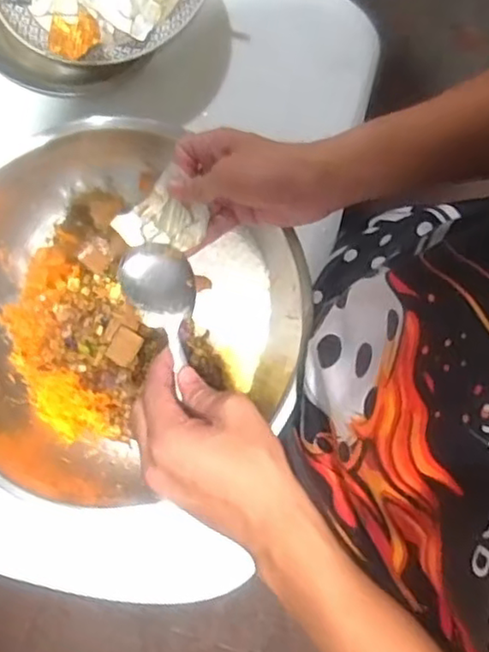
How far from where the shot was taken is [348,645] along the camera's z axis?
0.372 m

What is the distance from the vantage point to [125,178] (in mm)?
566

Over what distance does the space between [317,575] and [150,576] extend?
0.255 meters

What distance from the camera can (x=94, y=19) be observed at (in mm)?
566

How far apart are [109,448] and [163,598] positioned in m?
0.143

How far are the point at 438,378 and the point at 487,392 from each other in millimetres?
37

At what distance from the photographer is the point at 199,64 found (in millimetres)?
623

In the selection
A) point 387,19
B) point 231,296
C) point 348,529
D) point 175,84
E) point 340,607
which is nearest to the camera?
point 340,607

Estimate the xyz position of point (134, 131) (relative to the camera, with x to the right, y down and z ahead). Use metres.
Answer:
(-0.093, -0.165, 0.522)

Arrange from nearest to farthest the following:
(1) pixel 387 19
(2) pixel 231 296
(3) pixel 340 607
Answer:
(3) pixel 340 607 < (2) pixel 231 296 < (1) pixel 387 19

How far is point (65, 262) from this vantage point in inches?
22.62

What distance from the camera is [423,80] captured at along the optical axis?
147.8 cm

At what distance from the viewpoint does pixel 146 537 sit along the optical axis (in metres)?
0.604

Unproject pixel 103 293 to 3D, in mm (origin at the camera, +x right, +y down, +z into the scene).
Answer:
(-128, -30, 567)

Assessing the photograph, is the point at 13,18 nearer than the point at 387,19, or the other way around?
the point at 13,18

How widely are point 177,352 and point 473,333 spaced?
209mm

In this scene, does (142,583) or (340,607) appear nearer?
(340,607)

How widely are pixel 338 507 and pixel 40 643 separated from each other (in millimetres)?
1049

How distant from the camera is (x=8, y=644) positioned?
125.6 centimetres

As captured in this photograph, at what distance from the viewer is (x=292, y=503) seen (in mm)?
397

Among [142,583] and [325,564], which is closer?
[325,564]

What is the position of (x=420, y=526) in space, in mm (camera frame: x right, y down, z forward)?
(90, 103, 368)

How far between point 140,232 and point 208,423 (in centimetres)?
16.0
